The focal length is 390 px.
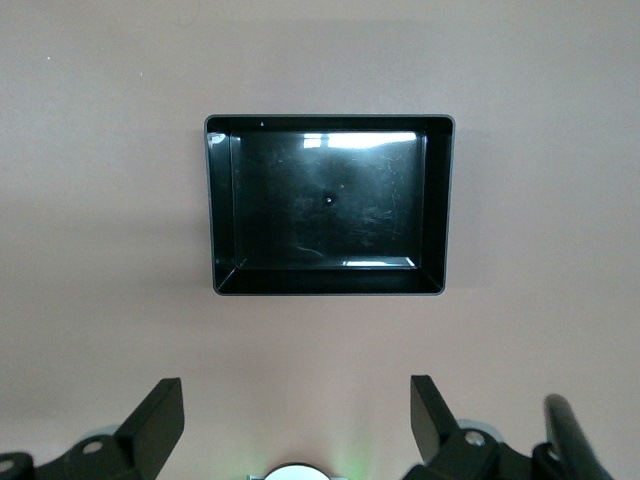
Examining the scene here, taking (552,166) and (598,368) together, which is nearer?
(552,166)

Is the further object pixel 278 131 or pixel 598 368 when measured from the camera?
pixel 598 368

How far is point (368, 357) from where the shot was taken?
0.669 meters

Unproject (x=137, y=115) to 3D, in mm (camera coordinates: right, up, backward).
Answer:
(-286, 195, -595)

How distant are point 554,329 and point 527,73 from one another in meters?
0.420

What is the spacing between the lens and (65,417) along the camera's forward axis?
70.0 cm

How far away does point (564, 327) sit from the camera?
0.653 m

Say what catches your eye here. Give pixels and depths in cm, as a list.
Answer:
- black box (330, 284): 58.3 cm

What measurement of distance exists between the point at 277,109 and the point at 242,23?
5.20 inches

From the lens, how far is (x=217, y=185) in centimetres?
55.0

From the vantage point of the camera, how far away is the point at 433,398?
12.7 cm

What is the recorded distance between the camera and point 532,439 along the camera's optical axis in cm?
69.6

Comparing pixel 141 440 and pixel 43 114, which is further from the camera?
pixel 43 114

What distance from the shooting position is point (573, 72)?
57.5cm

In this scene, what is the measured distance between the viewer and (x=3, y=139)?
60.2 centimetres

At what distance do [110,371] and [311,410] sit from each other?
14.31 inches

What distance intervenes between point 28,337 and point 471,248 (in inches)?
30.44

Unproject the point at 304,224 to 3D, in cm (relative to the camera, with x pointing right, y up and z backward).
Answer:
(-2.9, 2.8, -62.7)
